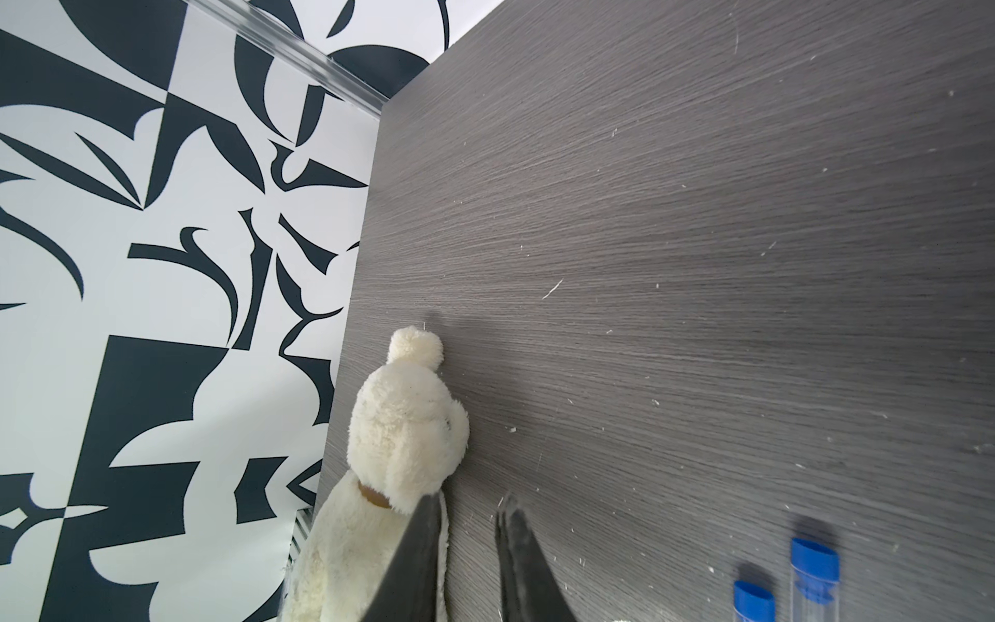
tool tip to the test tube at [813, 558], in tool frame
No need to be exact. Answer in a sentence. Move the gripper 14 cm to the right, 7 cm down and 3 cm forward.
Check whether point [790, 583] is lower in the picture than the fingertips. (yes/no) Yes.
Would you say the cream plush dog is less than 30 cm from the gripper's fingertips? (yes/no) yes
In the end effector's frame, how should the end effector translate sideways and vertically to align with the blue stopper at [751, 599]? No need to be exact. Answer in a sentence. The gripper should go 13 cm to the right and 10 cm down.
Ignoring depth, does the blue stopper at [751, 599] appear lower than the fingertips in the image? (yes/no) Yes.
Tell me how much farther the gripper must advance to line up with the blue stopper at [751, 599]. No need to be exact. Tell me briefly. Around 3 cm to go.
